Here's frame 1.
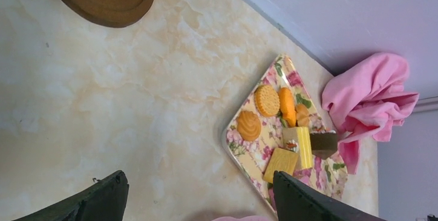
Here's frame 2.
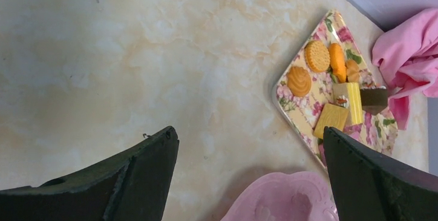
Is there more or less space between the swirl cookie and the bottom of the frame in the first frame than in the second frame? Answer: less
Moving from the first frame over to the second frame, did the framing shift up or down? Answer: down
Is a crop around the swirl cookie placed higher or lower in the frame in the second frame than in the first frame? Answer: higher
